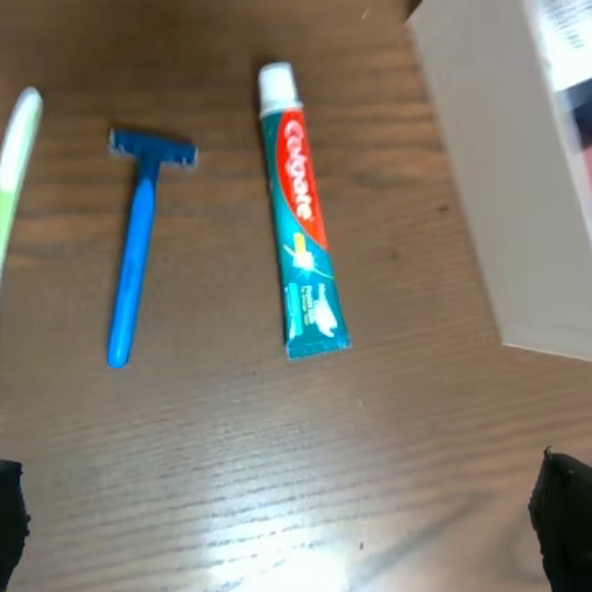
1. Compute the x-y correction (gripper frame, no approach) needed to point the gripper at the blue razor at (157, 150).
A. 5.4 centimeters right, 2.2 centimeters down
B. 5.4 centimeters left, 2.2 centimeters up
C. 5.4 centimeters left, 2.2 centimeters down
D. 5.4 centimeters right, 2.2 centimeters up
B
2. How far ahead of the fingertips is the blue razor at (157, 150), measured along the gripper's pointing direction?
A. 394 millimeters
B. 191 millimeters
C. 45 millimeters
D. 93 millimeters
B
